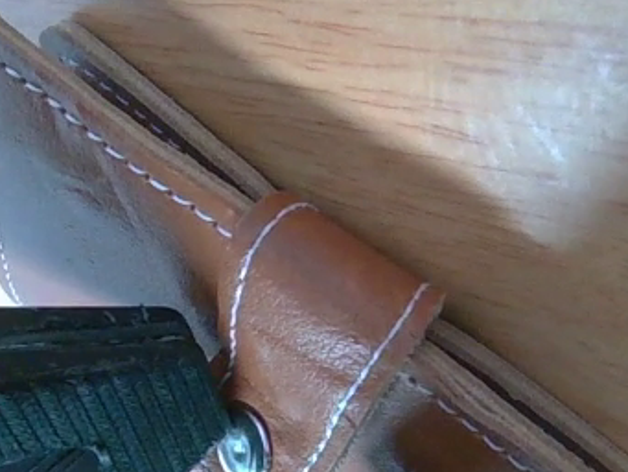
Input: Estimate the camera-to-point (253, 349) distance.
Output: 8.1 cm
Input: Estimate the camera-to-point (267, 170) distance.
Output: 9.0 cm
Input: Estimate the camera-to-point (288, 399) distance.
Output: 8.1 cm
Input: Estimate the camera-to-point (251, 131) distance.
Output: 8.8 cm
